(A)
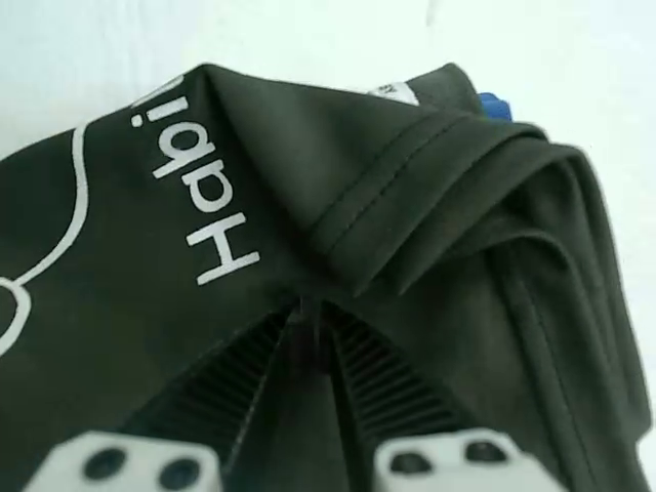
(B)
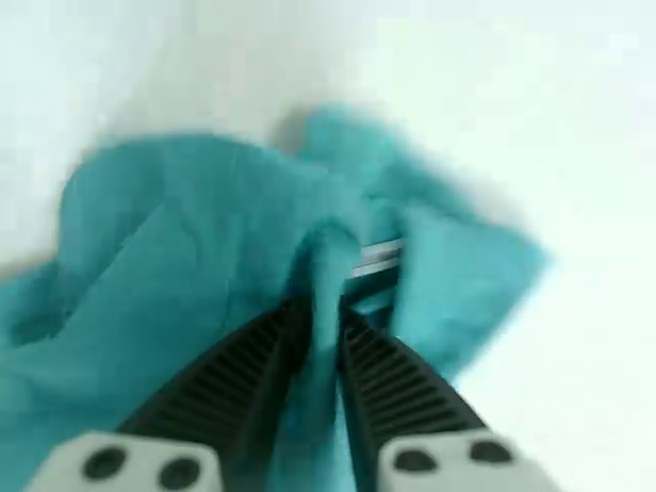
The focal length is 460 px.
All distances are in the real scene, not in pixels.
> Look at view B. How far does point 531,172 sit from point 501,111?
1.0 inches.
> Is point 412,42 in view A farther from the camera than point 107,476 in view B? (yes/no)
Yes.
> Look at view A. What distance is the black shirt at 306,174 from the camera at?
4.9 inches.
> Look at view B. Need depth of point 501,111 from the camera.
6.7 inches.
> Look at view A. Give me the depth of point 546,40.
8.2 inches.
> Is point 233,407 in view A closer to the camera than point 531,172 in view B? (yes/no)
Yes.
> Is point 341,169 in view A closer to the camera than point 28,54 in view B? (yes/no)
Yes.
